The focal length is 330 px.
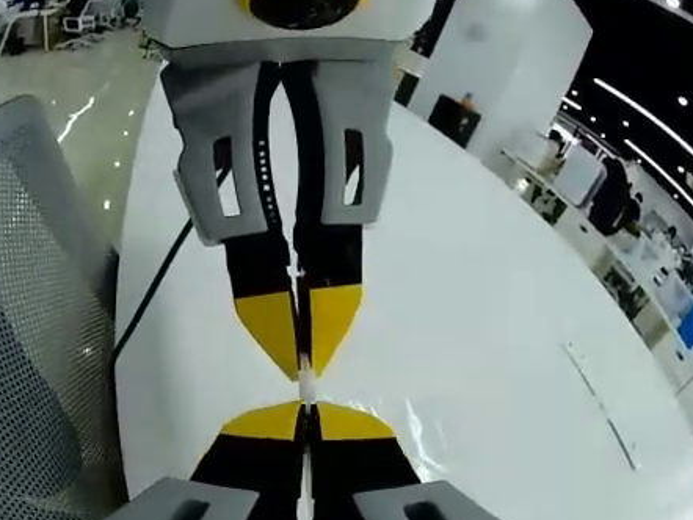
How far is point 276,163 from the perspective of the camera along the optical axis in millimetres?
492

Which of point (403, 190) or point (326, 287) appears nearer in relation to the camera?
point (326, 287)

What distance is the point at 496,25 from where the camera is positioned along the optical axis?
1.967m

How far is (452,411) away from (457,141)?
2.464 metres

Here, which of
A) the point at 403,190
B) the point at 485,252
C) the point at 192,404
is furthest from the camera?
the point at 403,190

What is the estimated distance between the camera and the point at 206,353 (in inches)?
8.73

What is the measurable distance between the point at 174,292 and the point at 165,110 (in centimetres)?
43.4

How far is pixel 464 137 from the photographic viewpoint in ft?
7.717

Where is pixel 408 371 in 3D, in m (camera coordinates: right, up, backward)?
(0.059, -0.103, -0.293)

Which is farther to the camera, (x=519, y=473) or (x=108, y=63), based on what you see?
(x=108, y=63)

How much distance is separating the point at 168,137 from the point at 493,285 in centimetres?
55.5

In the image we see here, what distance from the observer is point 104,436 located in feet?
0.491

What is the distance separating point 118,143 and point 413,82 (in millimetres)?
2638

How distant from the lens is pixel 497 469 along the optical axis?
241 millimetres

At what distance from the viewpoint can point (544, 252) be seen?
766mm

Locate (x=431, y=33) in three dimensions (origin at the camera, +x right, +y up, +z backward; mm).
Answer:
(992, 2364, -2852)

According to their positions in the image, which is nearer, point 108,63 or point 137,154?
point 137,154

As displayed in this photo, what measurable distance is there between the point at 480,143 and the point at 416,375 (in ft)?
8.251

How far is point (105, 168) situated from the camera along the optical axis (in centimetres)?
153.8

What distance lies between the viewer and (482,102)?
2232mm

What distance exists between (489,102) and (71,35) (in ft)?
18.012

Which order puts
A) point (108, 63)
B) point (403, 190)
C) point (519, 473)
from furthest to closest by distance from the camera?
point (108, 63) > point (403, 190) > point (519, 473)

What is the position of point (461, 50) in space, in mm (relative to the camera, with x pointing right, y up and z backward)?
(1031, 1721, -2274)
